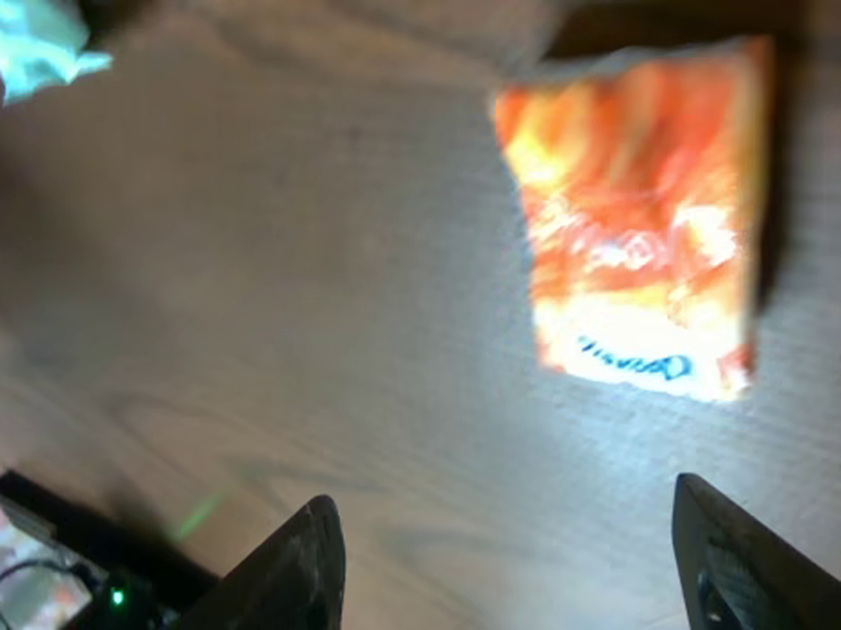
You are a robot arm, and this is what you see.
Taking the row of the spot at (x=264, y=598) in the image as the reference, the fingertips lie above it.
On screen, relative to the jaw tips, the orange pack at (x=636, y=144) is higher.
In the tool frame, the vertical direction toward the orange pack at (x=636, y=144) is up.
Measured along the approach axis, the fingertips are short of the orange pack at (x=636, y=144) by 4.1 cm.
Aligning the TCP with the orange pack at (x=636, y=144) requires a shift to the right.
